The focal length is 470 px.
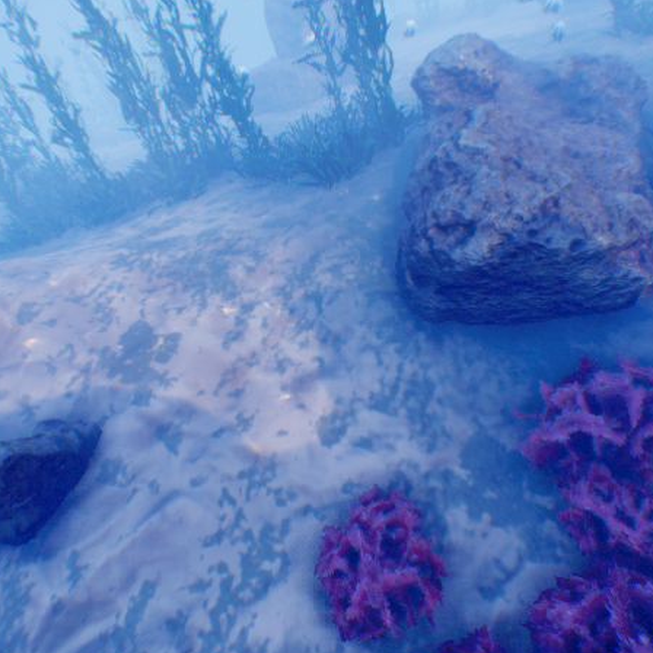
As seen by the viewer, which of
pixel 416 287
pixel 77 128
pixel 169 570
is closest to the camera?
pixel 169 570

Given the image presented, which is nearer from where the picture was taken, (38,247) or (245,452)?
(245,452)

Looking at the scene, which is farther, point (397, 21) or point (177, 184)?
point (397, 21)

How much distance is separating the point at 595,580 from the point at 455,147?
18.5 feet

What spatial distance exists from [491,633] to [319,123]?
12891 mm

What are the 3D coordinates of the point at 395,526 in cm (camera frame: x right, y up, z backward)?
(78, -229, -539)

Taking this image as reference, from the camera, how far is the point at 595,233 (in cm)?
602

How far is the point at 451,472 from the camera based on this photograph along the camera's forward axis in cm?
594

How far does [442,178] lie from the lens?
6969 mm

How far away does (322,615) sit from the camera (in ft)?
16.5

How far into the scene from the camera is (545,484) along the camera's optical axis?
18.4 feet

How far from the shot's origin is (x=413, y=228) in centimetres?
707

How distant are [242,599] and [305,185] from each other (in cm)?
800

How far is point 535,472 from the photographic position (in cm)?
571

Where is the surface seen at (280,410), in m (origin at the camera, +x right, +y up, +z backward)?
(-0.65, -1.17, -6.55)

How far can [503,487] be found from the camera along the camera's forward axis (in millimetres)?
5721

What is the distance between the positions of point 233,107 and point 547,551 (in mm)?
10928

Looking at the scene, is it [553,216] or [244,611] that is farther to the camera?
[553,216]

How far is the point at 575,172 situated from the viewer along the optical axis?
7461 mm

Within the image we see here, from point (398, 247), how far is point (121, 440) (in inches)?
201

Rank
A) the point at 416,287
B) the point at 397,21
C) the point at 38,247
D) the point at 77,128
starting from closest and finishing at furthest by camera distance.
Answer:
the point at 416,287 < the point at 77,128 < the point at 38,247 < the point at 397,21

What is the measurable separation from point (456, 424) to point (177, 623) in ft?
13.3

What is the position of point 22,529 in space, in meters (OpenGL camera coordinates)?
(-3.75, -2.50, -5.67)
